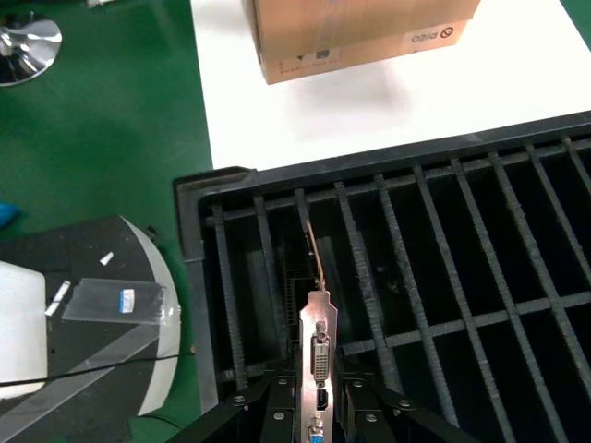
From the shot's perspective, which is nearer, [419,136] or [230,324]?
[230,324]

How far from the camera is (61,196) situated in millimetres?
1265

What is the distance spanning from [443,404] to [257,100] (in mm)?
451

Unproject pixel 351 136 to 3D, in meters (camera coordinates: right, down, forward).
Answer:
(0.077, -0.125, 0.516)

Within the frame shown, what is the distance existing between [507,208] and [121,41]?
1.650m

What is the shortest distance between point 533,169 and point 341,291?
23.9cm

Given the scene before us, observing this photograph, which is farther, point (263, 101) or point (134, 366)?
point (134, 366)

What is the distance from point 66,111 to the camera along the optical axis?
1.379 meters

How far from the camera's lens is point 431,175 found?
353 mm

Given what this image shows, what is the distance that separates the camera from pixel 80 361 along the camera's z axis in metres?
0.841

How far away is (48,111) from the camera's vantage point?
138.2 centimetres

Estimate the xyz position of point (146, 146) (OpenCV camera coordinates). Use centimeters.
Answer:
(-55.3, -28.5, 132.0)

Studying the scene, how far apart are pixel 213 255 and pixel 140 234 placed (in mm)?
712

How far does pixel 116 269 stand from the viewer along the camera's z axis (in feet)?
2.979

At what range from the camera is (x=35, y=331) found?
823mm

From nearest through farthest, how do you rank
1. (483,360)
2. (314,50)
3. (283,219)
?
(483,360)
(283,219)
(314,50)

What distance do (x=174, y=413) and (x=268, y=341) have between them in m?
0.817

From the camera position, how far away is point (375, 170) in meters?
0.345

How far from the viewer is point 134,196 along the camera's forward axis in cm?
125.8

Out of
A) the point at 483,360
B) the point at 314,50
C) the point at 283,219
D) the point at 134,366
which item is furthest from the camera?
the point at 134,366

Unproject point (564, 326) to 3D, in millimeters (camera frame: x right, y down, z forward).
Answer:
(228, 87, 305)

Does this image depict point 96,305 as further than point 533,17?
Yes

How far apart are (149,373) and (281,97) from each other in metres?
0.689
